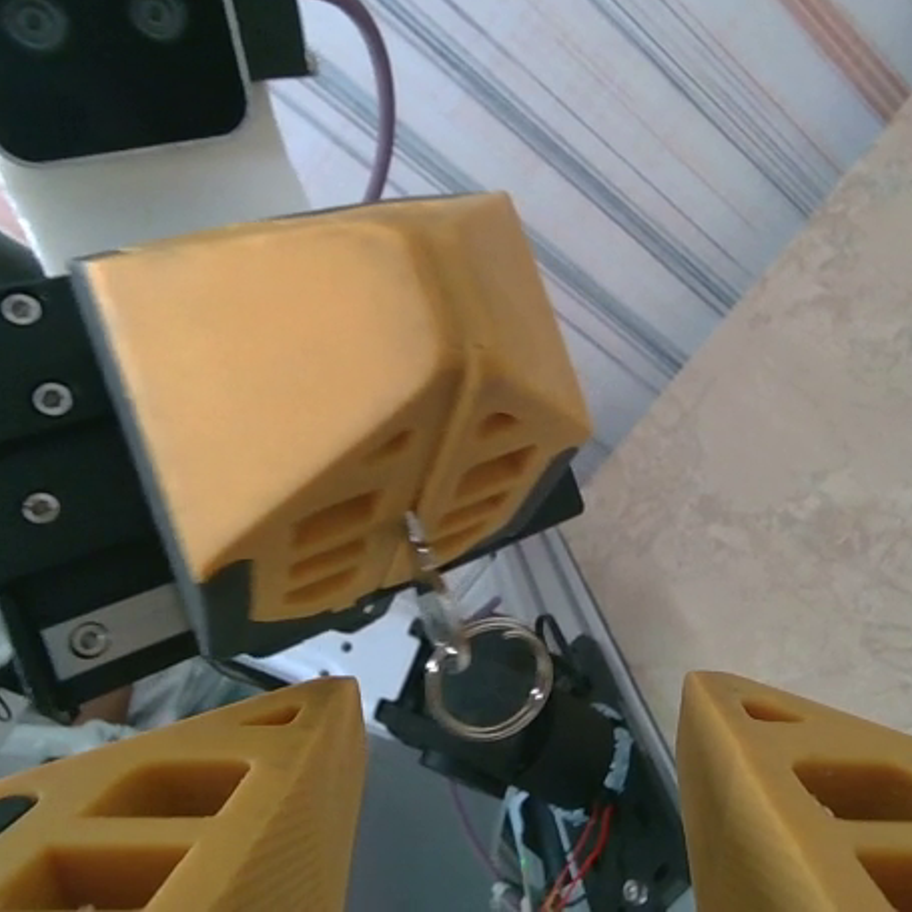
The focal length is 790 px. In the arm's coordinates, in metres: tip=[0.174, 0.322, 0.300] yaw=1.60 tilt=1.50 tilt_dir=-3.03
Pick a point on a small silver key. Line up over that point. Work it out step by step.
Small silver key: pixel (425, 562)
Going straight down, the gripper lands at: (522, 710)
Gap right in the image ≈ -0.003 m
Gap up in the image ≈ 0.017 m
Image right, in the arm's axes = (cos(yaw), sin(yaw)) = (cos(1.60), sin(1.60)) = (-0.029, 1.000)
Image up, in the arm's axes = (-sin(yaw), cos(yaw)) = (-1.000, -0.029)
Move = gap right × image right + gap up × image up = -0.003 × (-0.029, 1.000) + 0.017 × (-1.000, -0.029) = (-0.017, -0.003) m
Goal = tip + move = (0.174, 0.322) + (-0.017, -0.003) = (0.157, 0.319) m
Length of the move = √((-0.017)² + (-0.003)²) = 0.017 m
Lined up before moving (within 0.02 m)? 0.017 < 0.02, so yes
